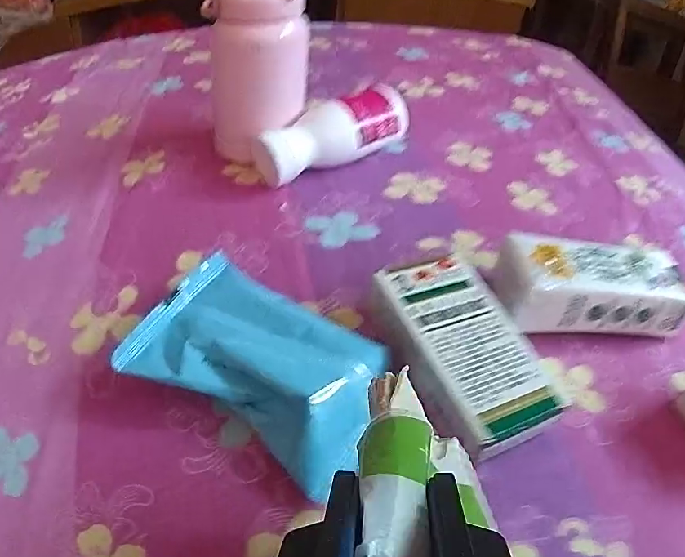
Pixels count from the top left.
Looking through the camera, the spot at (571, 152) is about 42.6 centimetres away.
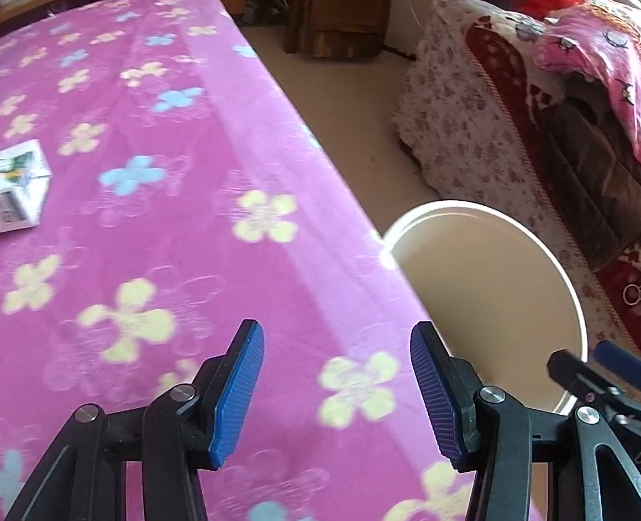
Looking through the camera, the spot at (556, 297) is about 33.2 centimetres away.
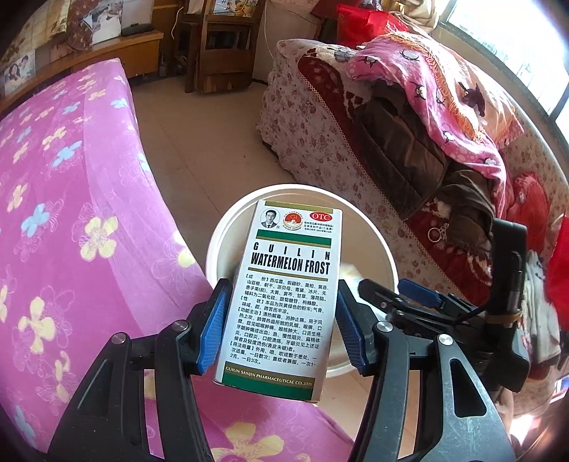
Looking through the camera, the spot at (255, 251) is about 10.6 centimetres away.
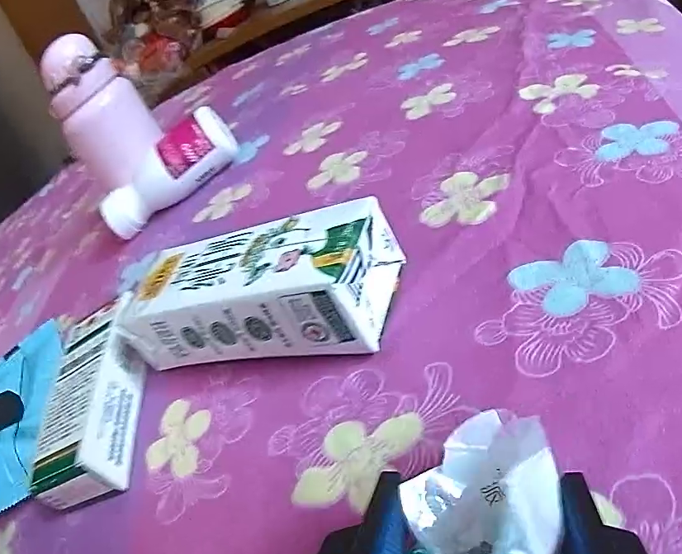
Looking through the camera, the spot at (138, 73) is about 136.9 centimetres away.
